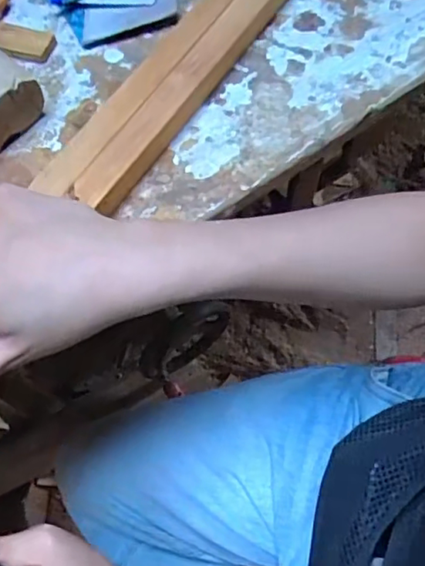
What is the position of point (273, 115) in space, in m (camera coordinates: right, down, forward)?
(0.036, -0.102, 0.344)

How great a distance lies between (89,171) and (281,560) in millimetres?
360

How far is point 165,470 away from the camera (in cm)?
54.2

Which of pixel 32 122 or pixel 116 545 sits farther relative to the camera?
pixel 116 545

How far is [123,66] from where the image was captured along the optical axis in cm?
36.1

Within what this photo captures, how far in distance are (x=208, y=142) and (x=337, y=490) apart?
10.45 inches

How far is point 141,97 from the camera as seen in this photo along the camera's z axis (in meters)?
0.325

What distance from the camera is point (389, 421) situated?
1.422 feet

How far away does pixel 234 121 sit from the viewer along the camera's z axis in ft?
1.121

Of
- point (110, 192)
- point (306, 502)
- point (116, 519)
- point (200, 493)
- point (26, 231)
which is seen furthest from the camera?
point (116, 519)

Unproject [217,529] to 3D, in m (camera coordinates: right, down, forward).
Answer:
(0.004, 0.223, 0.523)

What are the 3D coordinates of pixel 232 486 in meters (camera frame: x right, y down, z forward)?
(0.017, 0.177, 0.503)

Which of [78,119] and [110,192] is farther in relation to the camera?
[78,119]

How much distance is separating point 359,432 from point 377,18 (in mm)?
295

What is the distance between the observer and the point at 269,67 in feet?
1.176

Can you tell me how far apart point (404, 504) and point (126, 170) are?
0.924 feet

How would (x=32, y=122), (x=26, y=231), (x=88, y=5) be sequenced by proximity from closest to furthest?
(x=26, y=231) < (x=32, y=122) < (x=88, y=5)

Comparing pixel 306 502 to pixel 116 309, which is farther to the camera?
pixel 306 502

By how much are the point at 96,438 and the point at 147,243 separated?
0.372m

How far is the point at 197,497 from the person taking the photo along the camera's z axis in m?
0.524

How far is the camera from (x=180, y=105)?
1.039 feet

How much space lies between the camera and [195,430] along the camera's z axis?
54.4 centimetres

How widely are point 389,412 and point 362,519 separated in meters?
0.081
